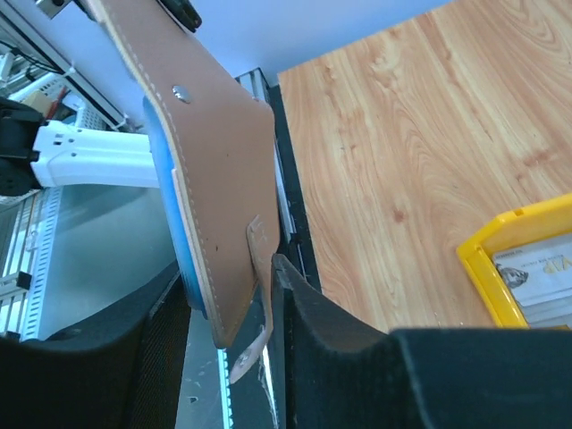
**For this image, determine the depth of the spot at x=536, y=19. Answer in centimetres. Just the number.**
56.7

**Of the two, the spot at x=147, y=229 and the spot at x=321, y=307, which is closest to the camera?**
spot at x=321, y=307

**Depth of the spot at x=199, y=142 from the viewer? Answer in centimetres. Just the number.**
11.3

**From the camera, how far is the spot at x=306, y=297? Answer in centimetres. Just the number.**
10.0

**If you measured straight from the spot at x=147, y=229 to the spot at x=392, y=32 with a ruler, what would you get? Answer in centimetres. Just the number.**
52.4

**Is the separation between the spot at x=392, y=32 and the camera under 200 cm?**
yes

**What's the distance to the spot at x=296, y=254 from the camera position? Answer in centimetres. Just the number.**
52.5

**Estimate how far the spot at x=321, y=307 lies from the spot at x=199, y=142 in the physical scene. Answer in centimetres. Just the number.**
5.9

